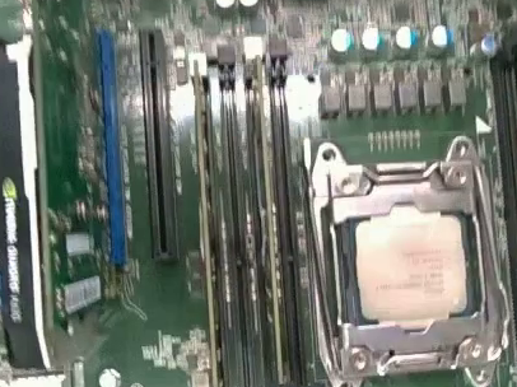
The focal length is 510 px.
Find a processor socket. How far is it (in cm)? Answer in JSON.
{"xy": [408, 270], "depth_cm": 19.8}
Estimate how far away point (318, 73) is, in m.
0.207
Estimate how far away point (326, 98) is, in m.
0.201
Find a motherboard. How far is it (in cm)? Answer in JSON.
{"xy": [177, 360], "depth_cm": 19.9}
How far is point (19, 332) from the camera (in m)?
0.130
